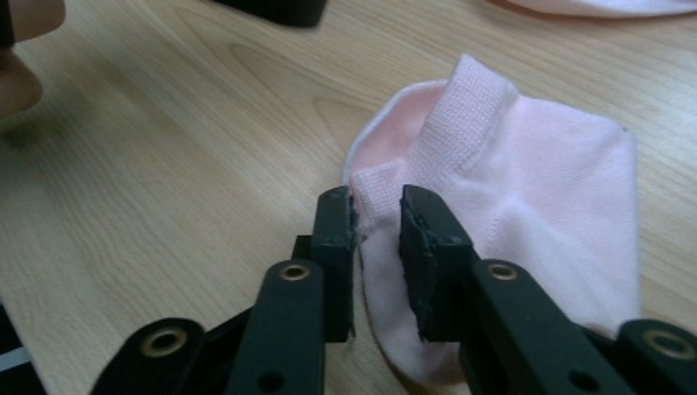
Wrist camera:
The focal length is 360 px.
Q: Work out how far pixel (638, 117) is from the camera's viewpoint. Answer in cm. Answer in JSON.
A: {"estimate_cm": 14}
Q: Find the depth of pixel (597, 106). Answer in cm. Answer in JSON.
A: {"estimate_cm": 14}
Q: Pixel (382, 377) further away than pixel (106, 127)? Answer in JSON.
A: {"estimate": false}
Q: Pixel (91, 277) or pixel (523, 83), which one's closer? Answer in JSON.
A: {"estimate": "pixel (91, 277)"}
